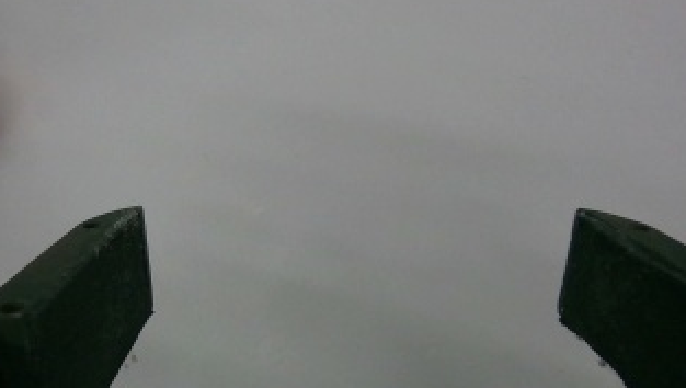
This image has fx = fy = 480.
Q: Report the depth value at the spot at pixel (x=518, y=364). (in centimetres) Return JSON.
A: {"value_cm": 12.9}
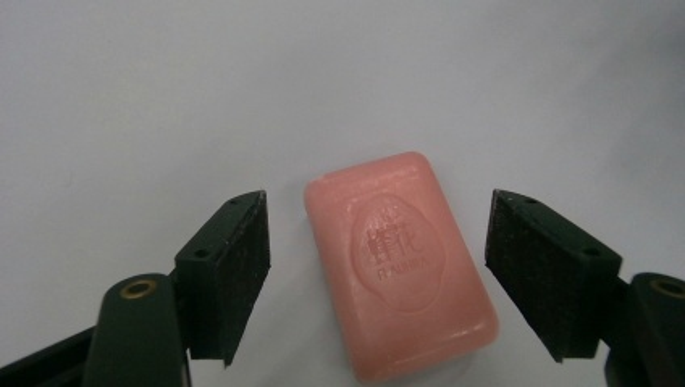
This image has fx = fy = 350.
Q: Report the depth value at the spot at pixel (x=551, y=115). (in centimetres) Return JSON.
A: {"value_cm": 17.7}
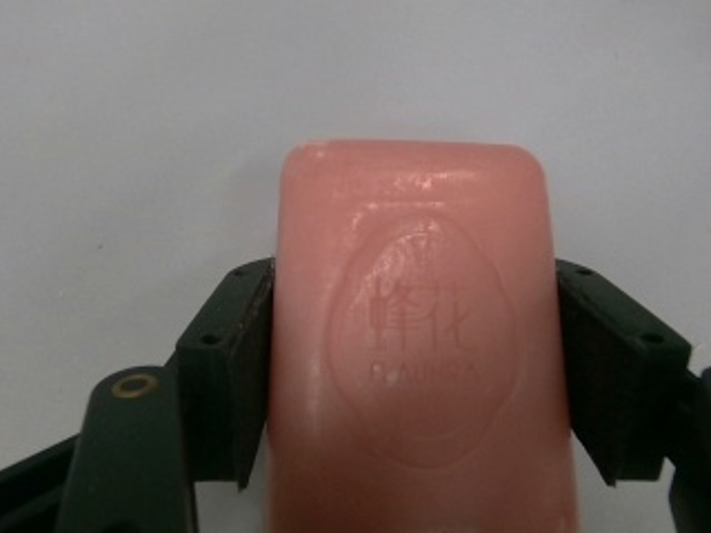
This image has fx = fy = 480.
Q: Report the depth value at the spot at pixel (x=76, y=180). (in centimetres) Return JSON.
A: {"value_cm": 11.7}
